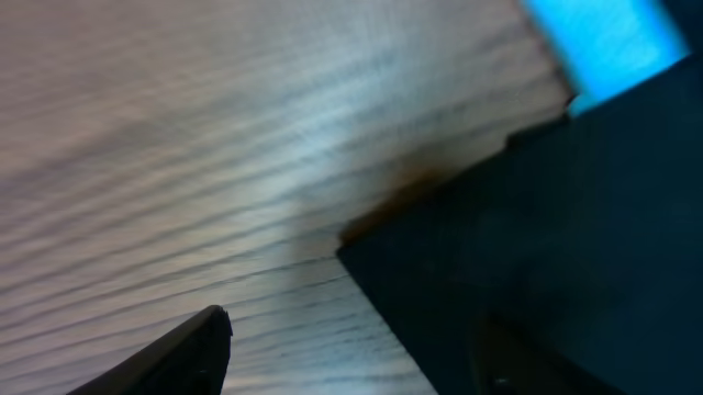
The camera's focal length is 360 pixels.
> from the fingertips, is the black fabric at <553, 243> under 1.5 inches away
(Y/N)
N.
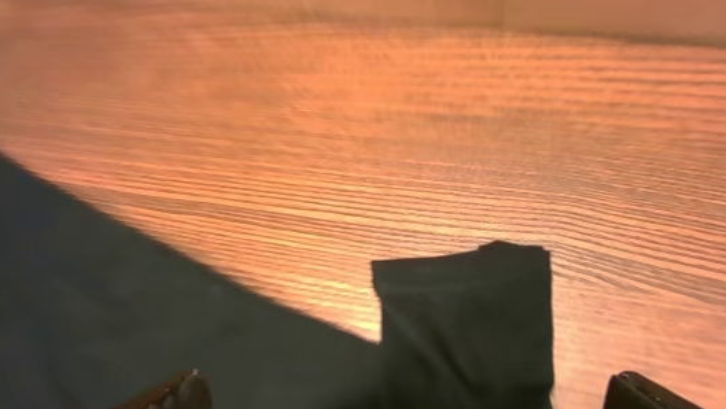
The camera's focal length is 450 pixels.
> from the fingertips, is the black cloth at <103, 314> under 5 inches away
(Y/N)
N.
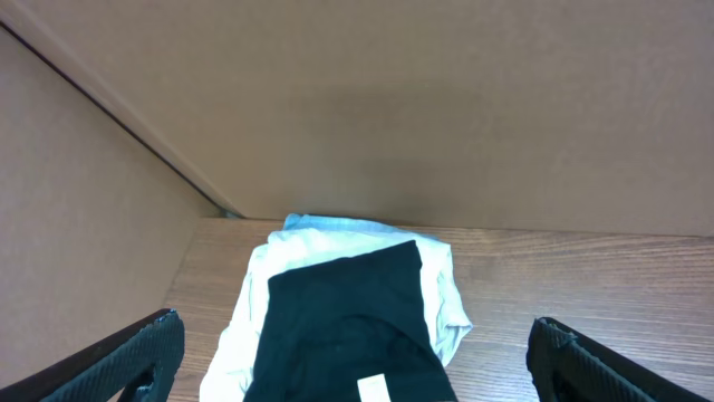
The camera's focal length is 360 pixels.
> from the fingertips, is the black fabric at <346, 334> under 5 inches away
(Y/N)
N.
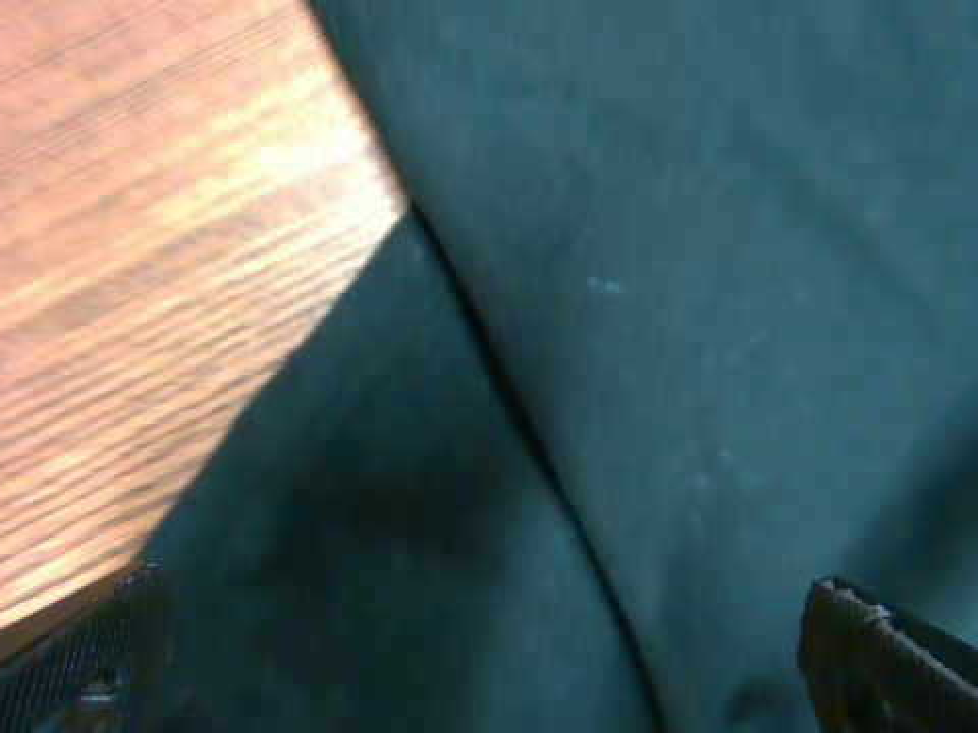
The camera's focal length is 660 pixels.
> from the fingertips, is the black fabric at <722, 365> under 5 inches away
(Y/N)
Y.
